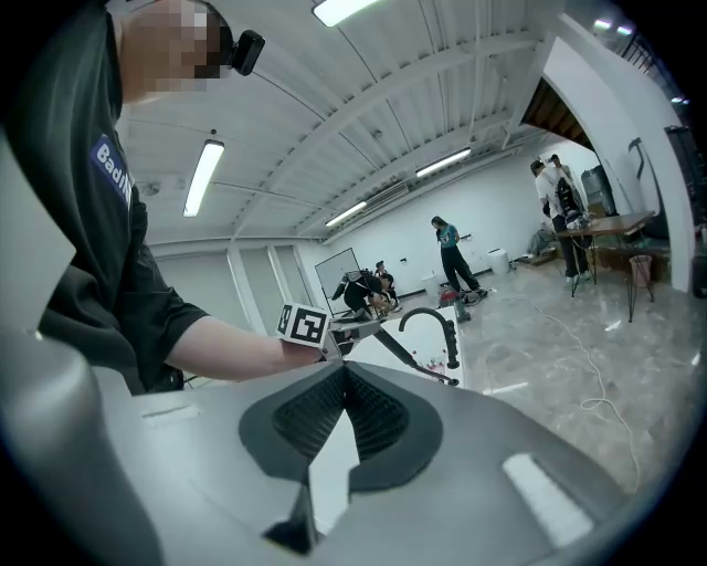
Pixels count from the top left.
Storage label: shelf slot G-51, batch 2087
Query: I want to know how far the point at 449,335 is from the camera. [feet] Tell me briefly.
Result: That's 2ft.
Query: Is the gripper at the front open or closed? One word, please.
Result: Closed
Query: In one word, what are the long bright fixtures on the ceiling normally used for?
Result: Lighting
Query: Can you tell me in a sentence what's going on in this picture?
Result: A wide-angle view over a gripper shows a person in a dark shirt close by on the left, with several other people in a white room with a shiny grey floor.
Query: Say whether the spot at pixel 453,165 sits closer to the lens than the spot at pixel 400,160 does. (Y/N)
Result: N
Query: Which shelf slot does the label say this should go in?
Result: Slot G-51
Query: Say the depth of the spot at pixel 302,174. [feet] Tell me briefly.
Result: 8ft or so.
Query: Quick one: the spot at pixel 240,272 or the spot at pixel 497,320, which is farther out from the camera? Tell me briefly.
Result: The farther one is the spot at pixel 240,272.
